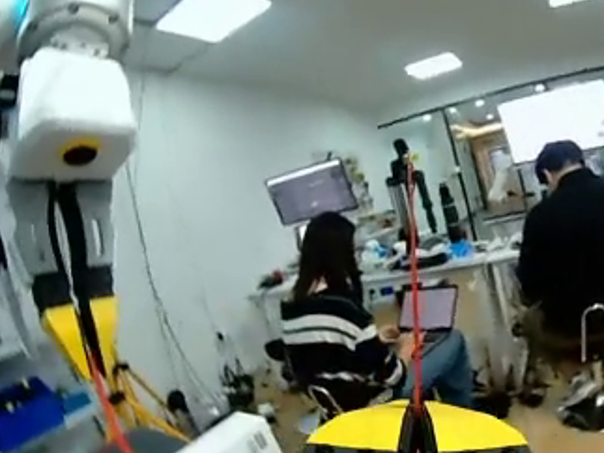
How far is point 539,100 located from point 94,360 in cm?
211.4

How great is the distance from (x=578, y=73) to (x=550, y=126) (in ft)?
13.101

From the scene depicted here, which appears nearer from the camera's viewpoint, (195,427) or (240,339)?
(195,427)

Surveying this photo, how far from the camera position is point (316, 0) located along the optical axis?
8.331ft

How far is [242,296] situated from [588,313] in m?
2.725

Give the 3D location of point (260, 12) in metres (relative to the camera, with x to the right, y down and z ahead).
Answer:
(-0.382, -1.489, 2.513)

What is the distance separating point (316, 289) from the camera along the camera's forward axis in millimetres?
1254

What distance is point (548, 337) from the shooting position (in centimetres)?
124.0

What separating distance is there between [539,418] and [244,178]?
304.5 centimetres

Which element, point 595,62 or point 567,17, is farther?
point 595,62

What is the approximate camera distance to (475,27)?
3.210m

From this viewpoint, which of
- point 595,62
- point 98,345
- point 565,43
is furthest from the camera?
point 595,62

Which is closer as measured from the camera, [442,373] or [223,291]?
[442,373]

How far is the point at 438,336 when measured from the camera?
1.427m

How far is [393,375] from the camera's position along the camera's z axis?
113.6cm

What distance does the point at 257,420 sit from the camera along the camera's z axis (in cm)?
48.0

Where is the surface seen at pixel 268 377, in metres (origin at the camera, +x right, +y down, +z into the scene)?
(-0.318, 1.179, 3.001)

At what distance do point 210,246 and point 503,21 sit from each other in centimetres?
338.2

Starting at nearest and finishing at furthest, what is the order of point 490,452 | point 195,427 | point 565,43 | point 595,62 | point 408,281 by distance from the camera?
point 490,452 < point 408,281 < point 195,427 < point 565,43 < point 595,62

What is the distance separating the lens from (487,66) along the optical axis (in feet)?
14.458

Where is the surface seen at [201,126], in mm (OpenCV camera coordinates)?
(-919, -852, 3319)

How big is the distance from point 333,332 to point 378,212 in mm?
4264

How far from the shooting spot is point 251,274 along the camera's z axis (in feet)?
11.403
